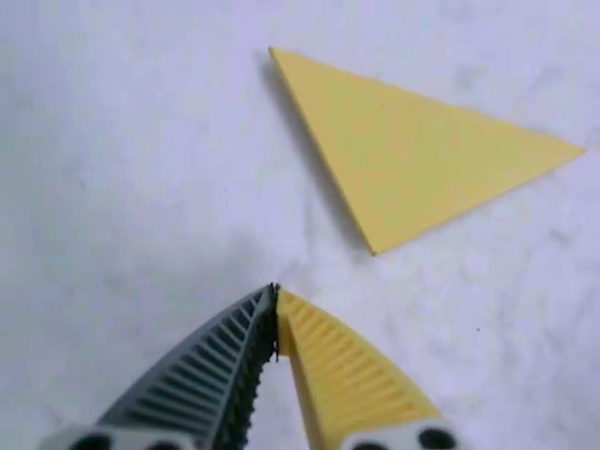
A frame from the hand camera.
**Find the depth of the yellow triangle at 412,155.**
Looks like 12.6 cm.

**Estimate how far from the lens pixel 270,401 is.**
Roughly 14.3 cm.

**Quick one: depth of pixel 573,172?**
Estimated at 13.2 cm.

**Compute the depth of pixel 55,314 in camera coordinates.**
Around 14.3 cm.

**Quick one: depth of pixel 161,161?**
It's roughly 13.7 cm from the lens.

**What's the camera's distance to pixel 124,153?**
I'd say 13.7 cm.

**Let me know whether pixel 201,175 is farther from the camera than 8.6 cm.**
Yep

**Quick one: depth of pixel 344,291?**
Its depth is about 13.8 cm.

